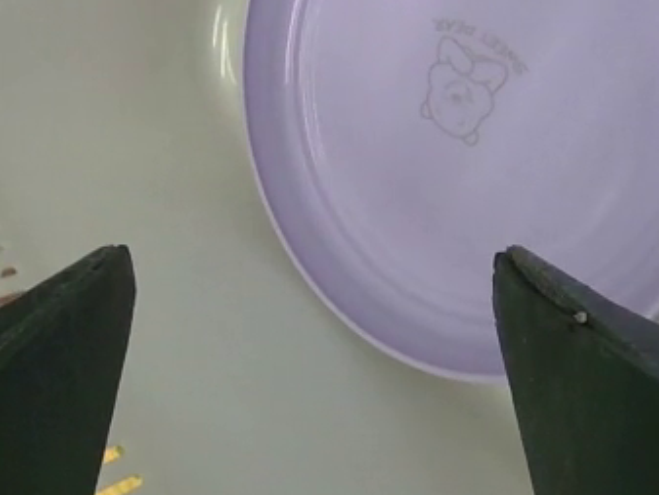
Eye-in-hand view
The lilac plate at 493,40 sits 0.147 meters from the gripper's fingertips.
